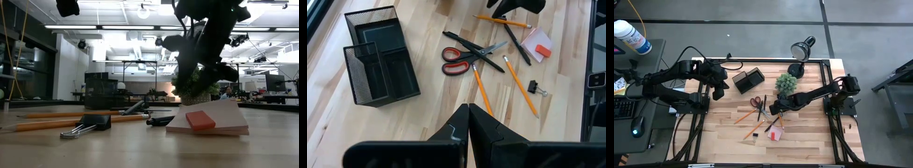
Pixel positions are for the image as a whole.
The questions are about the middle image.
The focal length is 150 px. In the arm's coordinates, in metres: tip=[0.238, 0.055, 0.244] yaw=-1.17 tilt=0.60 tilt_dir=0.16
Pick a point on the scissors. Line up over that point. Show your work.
Scissors: at (466, 58)
Spot straight below the gripper: (444, 118)
Error right in the image: about 0.053 m
Error up in the image: about 0.153 m
Image right, in the arm's axes = (cos(yaw), sin(yaw)) = (cos(-1.17), sin(-1.17)) = (0.390, -0.921)
Image up, in the arm's axes = (-sin(yaw), cos(yaw)) = (0.921, 0.390)
Move = error right * image right + error up * image up = 0.053 * (0.390, -0.921) + 0.153 * (0.921, 0.390) = (0.162, 0.011) m
New position = tip + move = (0.238, 0.055) + (0.162, 0.011) = (0.400, 0.066) m
Distance to move = sqrt(0.162^2 + 0.011^2) = 0.162 m
Lined up before the move (within 0.02 m)? 0.162 >= 0.02, so no
